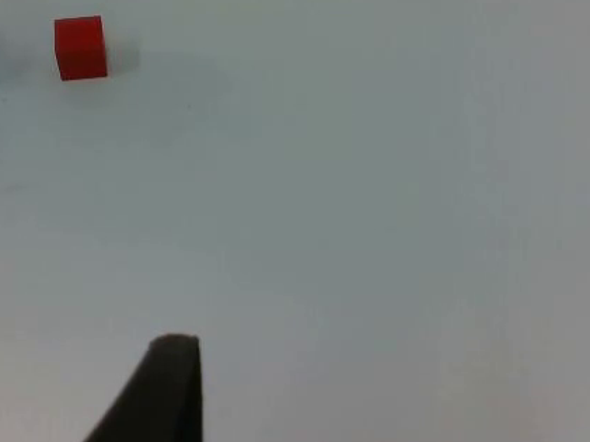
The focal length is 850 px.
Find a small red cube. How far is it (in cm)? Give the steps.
Position in the image: (79, 35)
Edge pixels: (77, 19), (82, 77)
Span in pixels = √((82 − 77)² + (77 − 19)²) = 58 px
Physical span ≈ 3.7 cm
Depth = focal length × physical span ÷ span in pixels = 850 × 3.7 ÷ 58 = 54.2 cm
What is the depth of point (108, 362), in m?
0.42
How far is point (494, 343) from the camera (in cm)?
43.4
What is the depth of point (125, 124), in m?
0.53
